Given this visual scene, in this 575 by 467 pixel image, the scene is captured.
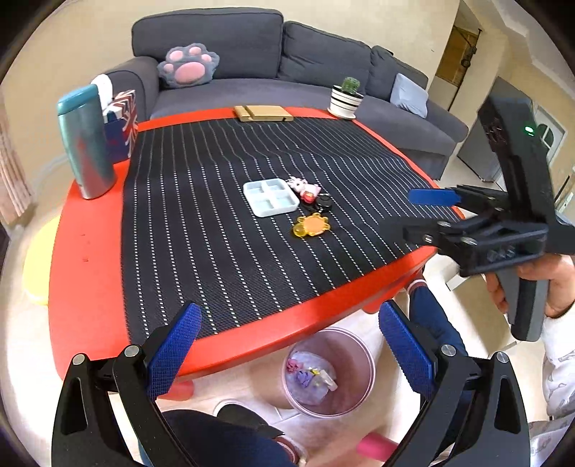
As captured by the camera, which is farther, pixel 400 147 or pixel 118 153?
pixel 400 147

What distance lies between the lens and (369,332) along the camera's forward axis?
2.242 ft

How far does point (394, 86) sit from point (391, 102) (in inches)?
5.36

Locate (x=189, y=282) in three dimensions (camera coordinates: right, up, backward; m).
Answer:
(-0.093, -0.037, -0.189)

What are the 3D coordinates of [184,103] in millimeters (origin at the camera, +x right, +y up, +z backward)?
(-349, 462, -567)

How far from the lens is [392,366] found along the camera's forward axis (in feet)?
2.012

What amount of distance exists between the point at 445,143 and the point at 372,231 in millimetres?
1603

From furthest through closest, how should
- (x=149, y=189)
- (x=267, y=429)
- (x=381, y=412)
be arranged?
(x=381, y=412) → (x=267, y=429) → (x=149, y=189)

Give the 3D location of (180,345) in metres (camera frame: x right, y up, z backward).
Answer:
(-0.049, -0.046, -0.083)

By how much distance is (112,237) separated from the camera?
19.6 centimetres

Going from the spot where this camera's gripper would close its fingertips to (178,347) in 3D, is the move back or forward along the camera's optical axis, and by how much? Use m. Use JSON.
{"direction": "back", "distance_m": 0.050}

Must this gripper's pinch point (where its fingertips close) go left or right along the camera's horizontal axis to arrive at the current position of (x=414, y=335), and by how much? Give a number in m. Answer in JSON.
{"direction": "right", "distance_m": 0.051}

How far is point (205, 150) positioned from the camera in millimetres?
328

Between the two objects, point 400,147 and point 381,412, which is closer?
point 381,412

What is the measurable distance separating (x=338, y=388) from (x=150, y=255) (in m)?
0.553

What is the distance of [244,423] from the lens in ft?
1.327

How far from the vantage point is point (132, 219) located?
0.711 feet

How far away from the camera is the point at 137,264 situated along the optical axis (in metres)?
0.186

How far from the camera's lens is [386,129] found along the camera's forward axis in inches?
36.75

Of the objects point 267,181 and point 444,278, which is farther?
point 444,278

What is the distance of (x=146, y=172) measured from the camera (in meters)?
0.269

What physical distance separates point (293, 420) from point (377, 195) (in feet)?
1.978

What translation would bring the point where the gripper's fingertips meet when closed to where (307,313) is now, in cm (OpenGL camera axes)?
(1.7, -3.0, -6.4)

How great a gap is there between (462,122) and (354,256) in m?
1.912

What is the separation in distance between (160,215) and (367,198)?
0.295 metres

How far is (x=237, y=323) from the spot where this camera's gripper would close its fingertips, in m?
0.072

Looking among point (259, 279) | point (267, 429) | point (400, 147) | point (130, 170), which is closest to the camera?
point (259, 279)
